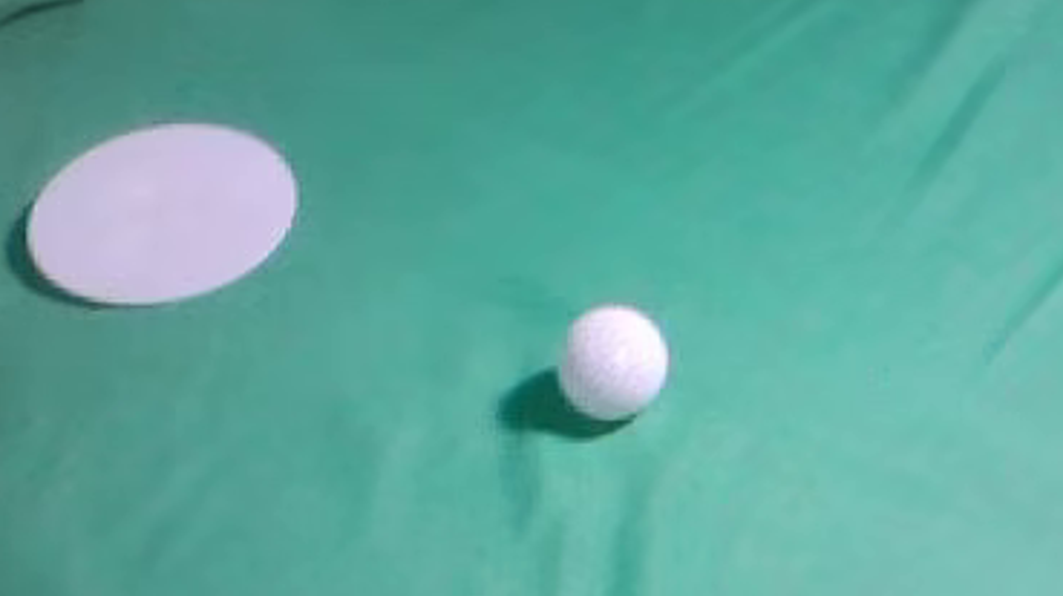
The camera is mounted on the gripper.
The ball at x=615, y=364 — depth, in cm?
About 50.5 cm.

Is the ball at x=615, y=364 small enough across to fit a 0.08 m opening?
yes

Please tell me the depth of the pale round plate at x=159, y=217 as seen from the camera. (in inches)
Its depth is about 25.8 in.

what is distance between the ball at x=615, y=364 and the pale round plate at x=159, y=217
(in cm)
Roughly 27.2 cm.

